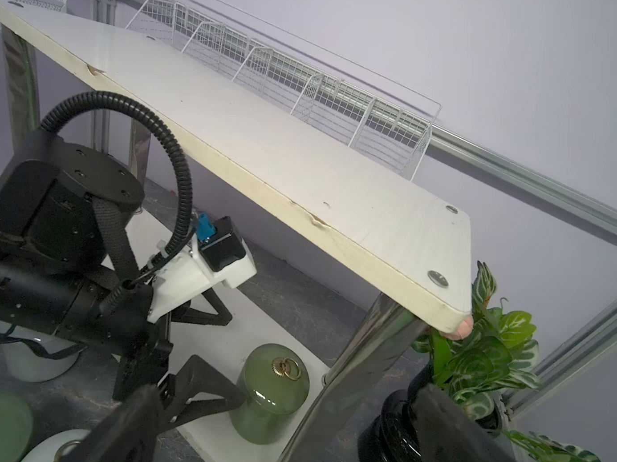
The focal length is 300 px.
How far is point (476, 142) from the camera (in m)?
0.510
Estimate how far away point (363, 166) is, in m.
0.315
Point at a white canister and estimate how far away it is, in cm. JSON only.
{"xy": [31, 367], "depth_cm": 36.2}
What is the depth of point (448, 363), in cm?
32.8
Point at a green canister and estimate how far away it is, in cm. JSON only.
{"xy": [274, 375], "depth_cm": 32.3}
